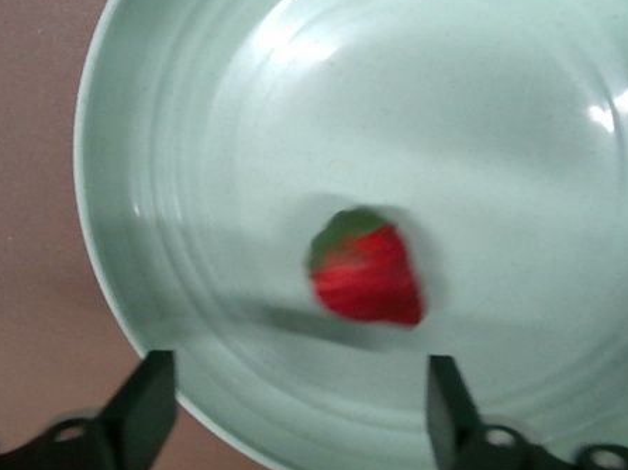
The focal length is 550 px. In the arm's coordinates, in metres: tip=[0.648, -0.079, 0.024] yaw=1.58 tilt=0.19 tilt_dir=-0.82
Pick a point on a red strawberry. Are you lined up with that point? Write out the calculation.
Red strawberry: at (361, 270)
Spot straight below the gripper: (313, 359)
Error right in the image ≈ 0.017 m
Error up in the image ≈ 0.037 m
Image right, in the arm's axes = (cos(yaw), sin(yaw)) = (cos(1.58), sin(1.58)) = (-0.009, 1.000)
Image up, in the arm's axes = (-sin(yaw), cos(yaw)) = (-1.000, -0.009)
Move = error right × image right + error up × image up = 0.017 × (-0.009, 1.000) + 0.037 × (-1.000, -0.009) = (-0.037, 0.017) m
New position = tip + move = (0.648, -0.079) + (-0.037, 0.017) = (0.611, -0.062) m
Distance to move = √((-0.037)² + 0.017²) = 0.041 m
Lined up (within 0.02 m)? 0.041 ≥ 0.02, so no
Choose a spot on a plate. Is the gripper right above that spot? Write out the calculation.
Plate: at (510, 48)
Spot straight below the gripper: (313, 359)
Error right in the image ≈ 0.059 m
Error up in the image ≈ 0.101 m
Image right, in the arm's axes = (cos(yaw), sin(yaw)) = (cos(1.58), sin(1.58)) = (-0.009, 1.000)
Image up, in the arm's axes = (-sin(yaw), cos(yaw)) = (-1.000, -0.009)
Move = error right × image right + error up × image up = 0.059 × (-0.009, 1.000) + 0.101 × (-1.000, -0.009) = (-0.102, 0.058) m
New position = tip + move = (0.648, -0.079) + (-0.102, 0.058) = (0.546, -0.021) m
Distance to move = √((-0.102)² + 0.058²) = 0.117 m
Lined up (within 0.02 m)? 0.117 ≥ 0.02, so no
